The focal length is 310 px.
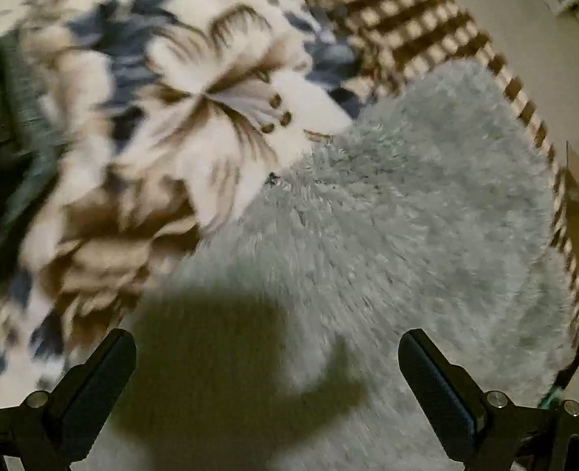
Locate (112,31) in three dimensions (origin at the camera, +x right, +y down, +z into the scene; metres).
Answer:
(-0.102, -0.123, 0.135)

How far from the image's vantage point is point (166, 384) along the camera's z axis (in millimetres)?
145

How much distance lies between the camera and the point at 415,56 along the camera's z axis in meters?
0.173

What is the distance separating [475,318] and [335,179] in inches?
5.24

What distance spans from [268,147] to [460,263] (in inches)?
5.37

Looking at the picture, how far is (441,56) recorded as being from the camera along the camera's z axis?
179mm

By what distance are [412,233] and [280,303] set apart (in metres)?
0.084

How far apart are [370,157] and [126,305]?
0.151m

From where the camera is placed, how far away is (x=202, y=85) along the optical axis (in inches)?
5.80

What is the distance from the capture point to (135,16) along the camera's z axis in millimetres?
138

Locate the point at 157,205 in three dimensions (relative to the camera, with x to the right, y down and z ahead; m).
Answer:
(-0.065, -0.015, 0.144)

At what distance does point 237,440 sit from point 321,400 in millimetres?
54

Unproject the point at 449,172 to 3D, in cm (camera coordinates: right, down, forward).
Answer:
(10.1, -3.9, 17.7)

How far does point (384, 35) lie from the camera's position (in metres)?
0.169

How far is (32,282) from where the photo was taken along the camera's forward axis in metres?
0.127

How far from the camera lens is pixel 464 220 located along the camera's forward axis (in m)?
0.179

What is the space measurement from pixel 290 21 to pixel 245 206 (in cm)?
11.6

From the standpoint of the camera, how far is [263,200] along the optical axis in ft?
0.507
